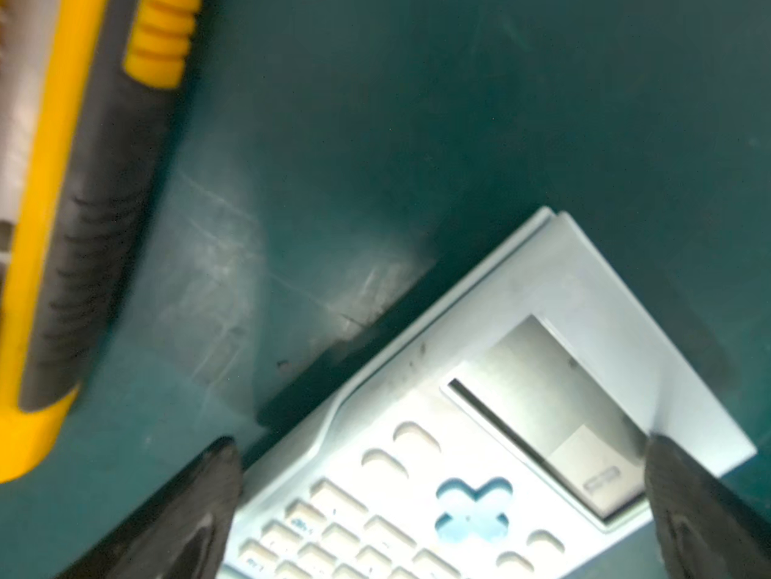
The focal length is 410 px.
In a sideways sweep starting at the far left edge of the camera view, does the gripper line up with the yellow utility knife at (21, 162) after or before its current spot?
Before.
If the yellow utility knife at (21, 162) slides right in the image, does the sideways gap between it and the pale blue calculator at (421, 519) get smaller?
Yes.
